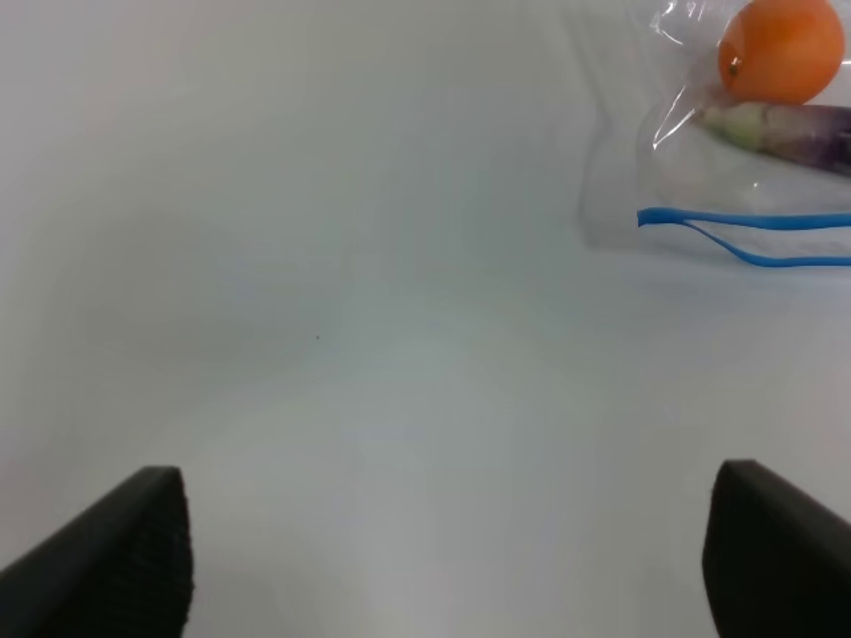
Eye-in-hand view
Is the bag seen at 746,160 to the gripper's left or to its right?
right
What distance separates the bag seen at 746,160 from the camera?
49.7cm
